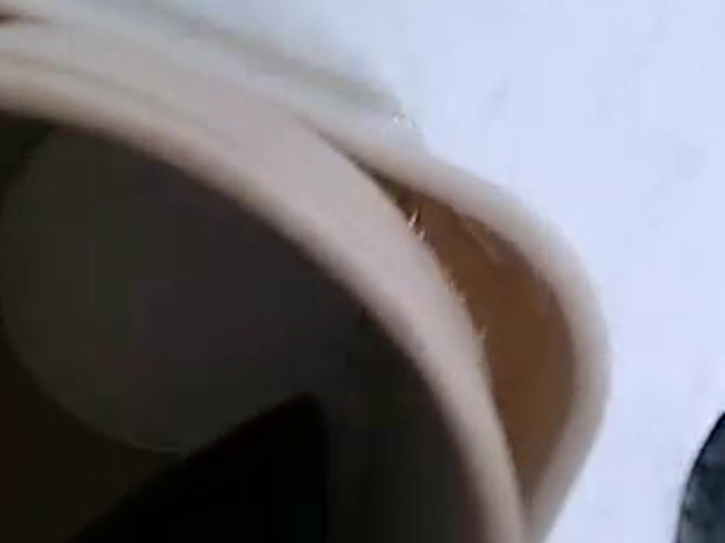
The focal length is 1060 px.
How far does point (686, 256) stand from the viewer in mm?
266

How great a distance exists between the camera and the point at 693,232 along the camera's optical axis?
0.266 m

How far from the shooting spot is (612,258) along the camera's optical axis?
26.3 centimetres

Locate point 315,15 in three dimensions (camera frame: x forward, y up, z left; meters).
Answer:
(0.253, 0.061, 0.011)

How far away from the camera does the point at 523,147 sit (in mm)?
259

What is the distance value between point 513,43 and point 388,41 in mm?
31

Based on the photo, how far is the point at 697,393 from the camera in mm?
267

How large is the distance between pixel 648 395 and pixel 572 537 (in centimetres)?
4.0

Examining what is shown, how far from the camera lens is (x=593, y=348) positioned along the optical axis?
0.255 meters

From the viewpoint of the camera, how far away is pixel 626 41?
0.263 metres

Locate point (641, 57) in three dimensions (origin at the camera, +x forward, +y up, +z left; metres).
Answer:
(0.264, 0.053, -0.069)

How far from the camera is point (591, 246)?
0.262 meters

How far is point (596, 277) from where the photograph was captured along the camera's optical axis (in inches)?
10.31

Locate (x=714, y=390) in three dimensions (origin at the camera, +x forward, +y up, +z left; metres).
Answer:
(0.268, -0.030, -0.089)
